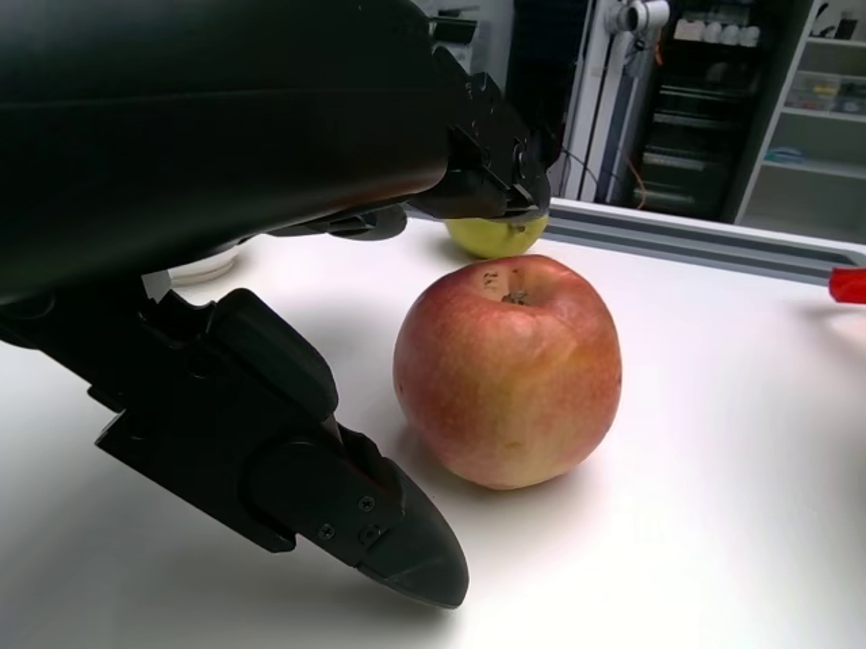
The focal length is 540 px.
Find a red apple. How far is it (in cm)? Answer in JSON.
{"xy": [508, 368], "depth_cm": 12.6}
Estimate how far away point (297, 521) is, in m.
0.09
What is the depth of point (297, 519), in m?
0.09
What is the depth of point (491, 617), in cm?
12.8
